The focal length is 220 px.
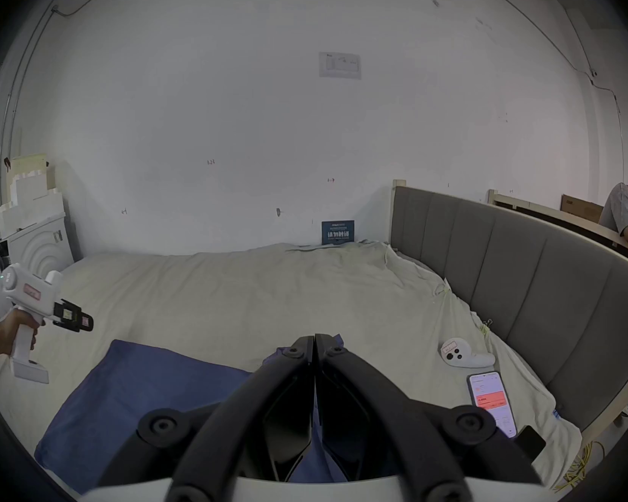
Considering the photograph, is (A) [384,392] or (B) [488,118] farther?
(B) [488,118]

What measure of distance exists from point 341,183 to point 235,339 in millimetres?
877

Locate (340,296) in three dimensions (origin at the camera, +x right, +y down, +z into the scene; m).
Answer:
(0.077, 0.136, 0.630)

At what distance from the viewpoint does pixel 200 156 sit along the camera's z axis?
0.931 m

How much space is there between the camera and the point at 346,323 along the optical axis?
0.514 m

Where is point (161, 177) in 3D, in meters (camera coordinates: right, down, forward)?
(-0.832, -0.393, 0.936)

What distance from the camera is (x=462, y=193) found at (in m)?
1.135

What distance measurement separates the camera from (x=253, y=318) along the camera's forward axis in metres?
0.547

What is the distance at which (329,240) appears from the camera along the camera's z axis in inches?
45.47

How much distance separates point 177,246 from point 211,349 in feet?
2.875

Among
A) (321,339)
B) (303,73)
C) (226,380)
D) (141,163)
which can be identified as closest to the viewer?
(321,339)

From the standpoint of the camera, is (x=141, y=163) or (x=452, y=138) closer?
(x=141, y=163)

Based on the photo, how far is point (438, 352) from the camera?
38.4 centimetres

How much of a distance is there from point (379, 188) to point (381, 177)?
0.060 m

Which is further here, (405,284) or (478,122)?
(478,122)

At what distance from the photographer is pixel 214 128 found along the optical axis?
35.10 inches

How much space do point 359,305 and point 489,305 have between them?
0.353 m

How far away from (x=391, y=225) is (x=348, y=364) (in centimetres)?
105.2

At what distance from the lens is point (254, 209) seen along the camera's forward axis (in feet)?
3.471

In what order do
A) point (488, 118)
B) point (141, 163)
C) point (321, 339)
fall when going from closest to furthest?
1. point (321, 339)
2. point (141, 163)
3. point (488, 118)

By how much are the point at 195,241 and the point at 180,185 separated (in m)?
0.316

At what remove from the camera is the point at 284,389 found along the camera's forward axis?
67 millimetres

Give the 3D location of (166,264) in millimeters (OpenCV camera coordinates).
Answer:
(-706, 72, 875)
